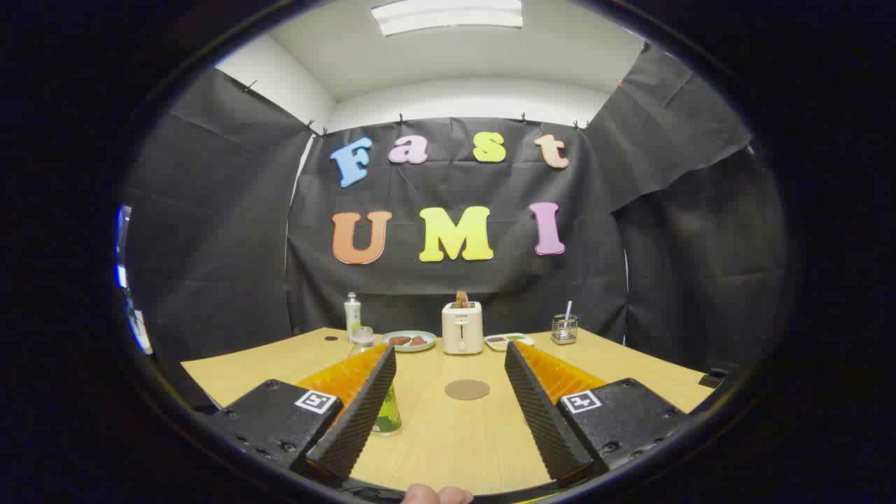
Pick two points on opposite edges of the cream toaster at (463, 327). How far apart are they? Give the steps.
Real size ≈ 11.8 cm
Endpoints: (442, 327), (482, 327)
Size in pixels = 482 - 442 = 40 px
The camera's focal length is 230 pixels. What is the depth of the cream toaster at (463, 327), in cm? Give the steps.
Distance = focal length · real size / size in pixels = 230 · 11.8 / 40 = 67.8 cm
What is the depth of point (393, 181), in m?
1.07
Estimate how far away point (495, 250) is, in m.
1.02
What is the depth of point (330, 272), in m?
0.95
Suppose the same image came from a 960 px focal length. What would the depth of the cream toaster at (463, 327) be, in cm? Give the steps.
Distance = focal length · real size / size in pixels = 960 · 11.8 / 40 = 283.2 cm
